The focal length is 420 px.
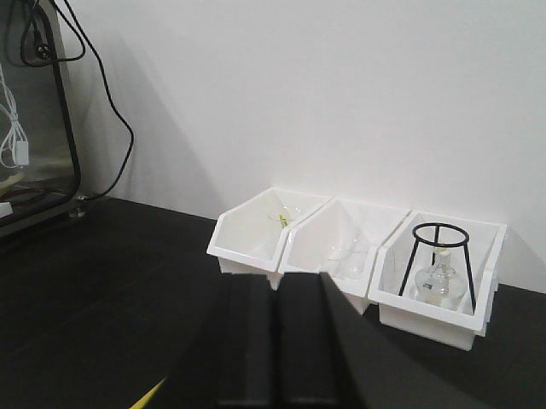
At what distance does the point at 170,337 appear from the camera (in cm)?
64.8

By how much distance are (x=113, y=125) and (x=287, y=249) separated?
721mm

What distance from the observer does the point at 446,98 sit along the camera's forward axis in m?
0.70

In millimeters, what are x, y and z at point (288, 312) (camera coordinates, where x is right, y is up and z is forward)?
(4, -28, 97)

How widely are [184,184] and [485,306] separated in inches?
30.33

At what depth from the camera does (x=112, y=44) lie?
1085mm

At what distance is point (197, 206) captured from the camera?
1108mm

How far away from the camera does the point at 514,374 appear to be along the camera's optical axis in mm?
544

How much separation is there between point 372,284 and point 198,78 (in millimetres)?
617

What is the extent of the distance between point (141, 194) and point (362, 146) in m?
0.69

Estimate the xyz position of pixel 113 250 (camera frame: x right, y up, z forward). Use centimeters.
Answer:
(-35.5, -13.2, 94.3)

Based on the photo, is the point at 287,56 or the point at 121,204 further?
the point at 121,204

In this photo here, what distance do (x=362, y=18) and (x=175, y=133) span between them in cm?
54.3

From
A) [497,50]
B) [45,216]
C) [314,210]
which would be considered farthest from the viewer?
[45,216]

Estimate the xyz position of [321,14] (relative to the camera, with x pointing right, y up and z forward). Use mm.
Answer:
(88, 325, 774)

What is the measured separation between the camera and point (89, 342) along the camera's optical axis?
646mm

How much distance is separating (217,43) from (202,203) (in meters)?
0.40

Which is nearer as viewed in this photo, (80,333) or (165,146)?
(80,333)

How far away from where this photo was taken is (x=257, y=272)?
73.8 centimetres

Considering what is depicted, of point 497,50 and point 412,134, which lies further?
point 412,134

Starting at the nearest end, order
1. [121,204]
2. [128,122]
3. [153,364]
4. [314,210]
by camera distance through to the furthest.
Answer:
[153,364], [314,210], [128,122], [121,204]

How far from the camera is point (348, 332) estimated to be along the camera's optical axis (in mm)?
87

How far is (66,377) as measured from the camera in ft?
1.89
